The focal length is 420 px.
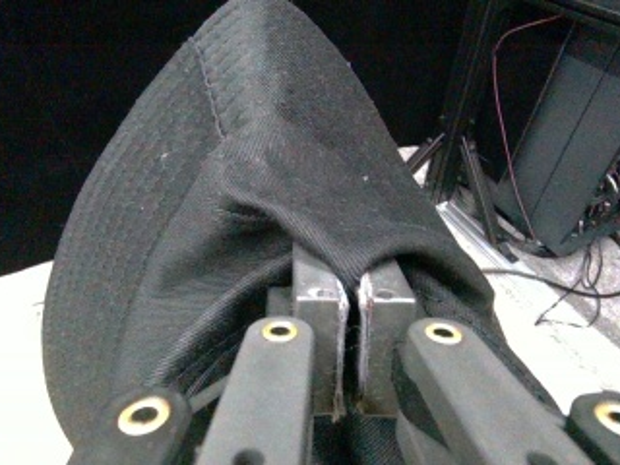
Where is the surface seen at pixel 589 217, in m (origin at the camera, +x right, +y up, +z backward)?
(0.903, 0.047, -1.388)

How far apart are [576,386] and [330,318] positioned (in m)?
1.33

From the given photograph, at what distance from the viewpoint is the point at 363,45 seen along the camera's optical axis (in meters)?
1.18

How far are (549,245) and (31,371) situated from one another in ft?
5.21

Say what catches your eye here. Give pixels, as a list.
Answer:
- hat (272,146)

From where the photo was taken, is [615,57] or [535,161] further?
[535,161]

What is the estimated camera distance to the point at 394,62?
127.4 cm

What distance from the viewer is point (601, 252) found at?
146.9cm

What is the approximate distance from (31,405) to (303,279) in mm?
1246

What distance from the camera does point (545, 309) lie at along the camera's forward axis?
4.309ft

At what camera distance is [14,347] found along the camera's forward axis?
44.06 inches

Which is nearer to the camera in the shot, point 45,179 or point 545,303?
point 45,179

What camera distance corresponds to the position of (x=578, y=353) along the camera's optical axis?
1206 millimetres

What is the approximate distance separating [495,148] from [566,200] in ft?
0.92

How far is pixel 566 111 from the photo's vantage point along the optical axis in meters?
1.20

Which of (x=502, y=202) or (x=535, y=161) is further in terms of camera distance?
(x=502, y=202)

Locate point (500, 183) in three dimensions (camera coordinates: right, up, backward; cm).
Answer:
(65.8, 17.1, -147.8)

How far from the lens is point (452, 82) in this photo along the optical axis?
1.35 metres
